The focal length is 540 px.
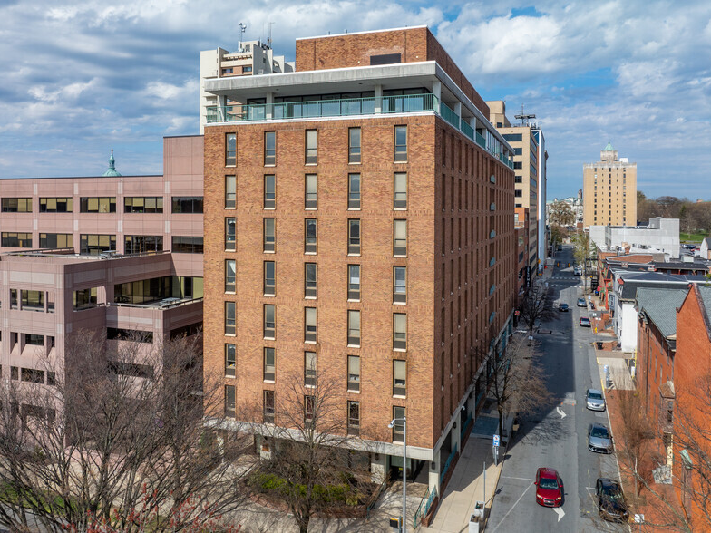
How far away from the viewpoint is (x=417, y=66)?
110 ft

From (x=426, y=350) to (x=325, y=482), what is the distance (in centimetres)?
1016

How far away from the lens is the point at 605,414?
160 ft

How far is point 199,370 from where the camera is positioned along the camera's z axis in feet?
131

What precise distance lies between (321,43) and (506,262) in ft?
138

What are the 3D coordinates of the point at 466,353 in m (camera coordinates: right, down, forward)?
(9.00, 7.08, 43.49)

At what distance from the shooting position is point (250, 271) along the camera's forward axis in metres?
36.9

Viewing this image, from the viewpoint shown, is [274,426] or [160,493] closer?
[160,493]

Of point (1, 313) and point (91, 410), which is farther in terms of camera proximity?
point (1, 313)

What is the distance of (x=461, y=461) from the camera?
40536 millimetres

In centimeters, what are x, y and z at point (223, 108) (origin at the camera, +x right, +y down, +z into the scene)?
(-938, -1127, 3842)

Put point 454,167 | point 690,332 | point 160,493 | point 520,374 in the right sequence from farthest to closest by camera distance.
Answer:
point 520,374 > point 454,167 > point 690,332 > point 160,493

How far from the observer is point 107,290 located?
147 feet

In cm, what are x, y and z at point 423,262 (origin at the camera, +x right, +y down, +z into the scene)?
(418, -26, 3280)

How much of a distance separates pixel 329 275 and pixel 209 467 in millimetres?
13369

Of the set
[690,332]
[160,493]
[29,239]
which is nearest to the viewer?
[160,493]

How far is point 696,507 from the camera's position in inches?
1091

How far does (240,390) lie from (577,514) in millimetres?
23011

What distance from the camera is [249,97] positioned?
131 ft

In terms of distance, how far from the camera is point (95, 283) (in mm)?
43377

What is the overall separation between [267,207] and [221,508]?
738 inches

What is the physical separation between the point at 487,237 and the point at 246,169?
90.0ft

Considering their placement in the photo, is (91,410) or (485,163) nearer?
(91,410)
